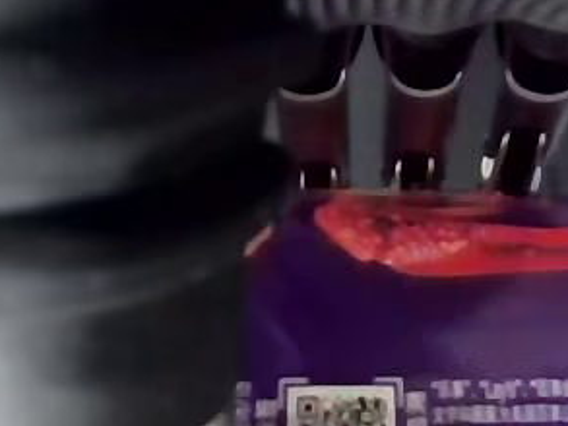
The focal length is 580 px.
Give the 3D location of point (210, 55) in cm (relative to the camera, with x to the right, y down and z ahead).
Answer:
(-0.6, -1.2, 5.0)

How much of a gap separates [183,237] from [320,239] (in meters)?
0.049

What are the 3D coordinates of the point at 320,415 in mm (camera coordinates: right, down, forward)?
(5, 30, 85)

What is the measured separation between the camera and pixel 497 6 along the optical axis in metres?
0.075

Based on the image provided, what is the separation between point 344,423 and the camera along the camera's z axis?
0.085 metres

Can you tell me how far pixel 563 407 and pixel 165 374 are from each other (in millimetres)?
63

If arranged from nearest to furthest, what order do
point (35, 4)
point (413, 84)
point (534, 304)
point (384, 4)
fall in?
point (35, 4), point (384, 4), point (534, 304), point (413, 84)

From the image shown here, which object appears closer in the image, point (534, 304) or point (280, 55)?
point (280, 55)

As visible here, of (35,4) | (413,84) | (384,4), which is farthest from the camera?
(413,84)

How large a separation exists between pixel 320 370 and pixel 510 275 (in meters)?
0.036

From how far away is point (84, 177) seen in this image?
49 millimetres

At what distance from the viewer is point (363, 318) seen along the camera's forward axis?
9.0 centimetres

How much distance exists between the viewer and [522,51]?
0.357 ft

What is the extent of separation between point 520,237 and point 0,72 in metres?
0.083

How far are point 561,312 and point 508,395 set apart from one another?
1.7cm

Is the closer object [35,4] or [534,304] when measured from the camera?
[35,4]

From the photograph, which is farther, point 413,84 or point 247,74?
point 413,84

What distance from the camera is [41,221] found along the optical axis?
50mm

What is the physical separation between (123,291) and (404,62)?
0.284 ft

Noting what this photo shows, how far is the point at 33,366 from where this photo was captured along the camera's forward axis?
0.179 ft

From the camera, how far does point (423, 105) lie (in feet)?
0.416

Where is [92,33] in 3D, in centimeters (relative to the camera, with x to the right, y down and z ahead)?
(-1.4, -1.3, 4.6)

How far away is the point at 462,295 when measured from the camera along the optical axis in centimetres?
9.3
